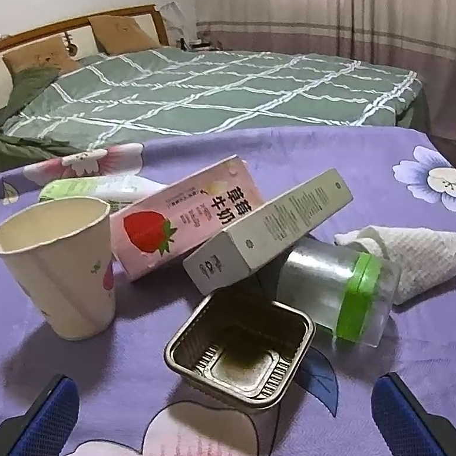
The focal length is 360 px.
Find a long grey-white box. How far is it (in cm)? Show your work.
Location: (271, 222)
Endpoints: (254, 211), (283, 252)
Size in the image = sqrt((283 - 254)^2 + (252 - 211)^2) = 50 px
True size: about 3.0 cm
Depth = focal length * true size / size in the image = 360 * 3.0 / 50 = 21.6 cm
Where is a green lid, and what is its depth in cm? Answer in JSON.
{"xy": [359, 298], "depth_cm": 19.4}
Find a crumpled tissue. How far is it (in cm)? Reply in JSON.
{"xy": [419, 252], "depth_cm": 24.2}
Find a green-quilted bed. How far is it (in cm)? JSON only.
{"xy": [224, 87], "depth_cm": 142.8}
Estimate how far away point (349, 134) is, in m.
0.43
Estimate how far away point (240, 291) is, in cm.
22.6
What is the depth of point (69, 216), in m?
0.22
